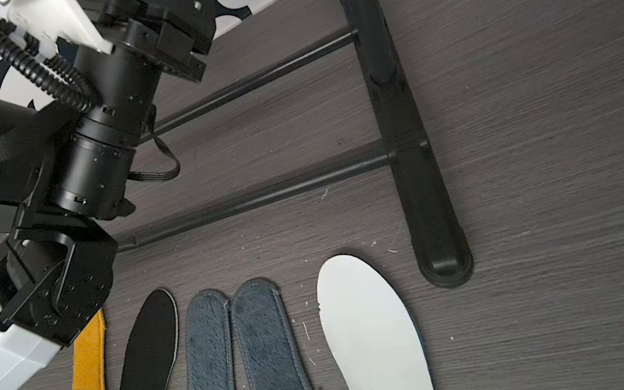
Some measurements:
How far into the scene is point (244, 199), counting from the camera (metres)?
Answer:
~0.456 m
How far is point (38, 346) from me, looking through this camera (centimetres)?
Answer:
~22.4 cm
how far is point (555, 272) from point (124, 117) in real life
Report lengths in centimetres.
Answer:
~33.7 cm
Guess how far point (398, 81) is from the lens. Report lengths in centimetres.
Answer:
~40.9 cm
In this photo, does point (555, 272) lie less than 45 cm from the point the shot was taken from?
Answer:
Yes
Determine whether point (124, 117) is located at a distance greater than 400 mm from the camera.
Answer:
No
